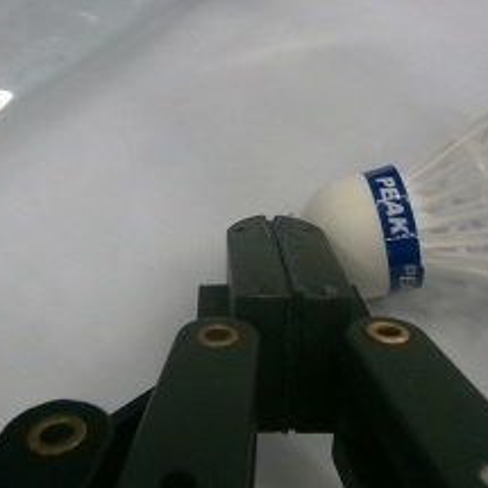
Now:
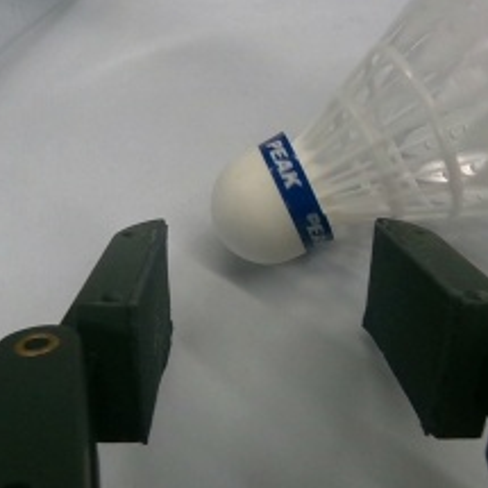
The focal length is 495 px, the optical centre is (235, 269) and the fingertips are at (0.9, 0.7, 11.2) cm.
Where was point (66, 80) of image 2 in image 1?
[210, 65]
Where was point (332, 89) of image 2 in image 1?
[464, 129]
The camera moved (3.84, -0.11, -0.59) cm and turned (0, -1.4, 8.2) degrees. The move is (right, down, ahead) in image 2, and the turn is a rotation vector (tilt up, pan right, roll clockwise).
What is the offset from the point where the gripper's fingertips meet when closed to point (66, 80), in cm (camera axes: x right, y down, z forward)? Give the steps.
Match in image 1: (210, 65)
Lens distortion: small
Without the rotation = (210, 65) rotated by (0, 1.4, -8.2) degrees = (193, 70)
Disparity in x = 193 - 66 = 127 px
Pixels from centre = 193 - 235 = -42 px
Depth = (focal length · move right - pixels from centre · move ahead) / disparity = (495 · 3.84 - (-42) · (-0.59)) / 127 = (1900.8 - 24.78) / 127 = 1876.02 / 127 = 14.8 cm
Right of the camera = (x - centre x) · depth / focal length = (66 - 235) · 14.8 / 495 = -5.1 cm
Down from the camera = (y - centre y) · depth / focal length = (80 - 269) · 14.8 / 495 = -5.7 cm
From the fingertips = (right, down, depth) - fingertips = (-5.1, -5.7, 14.8) - (0.9, 0.7, 11.2) = (-6.0, -6.4, 3.6) cm
Between the fingers? no
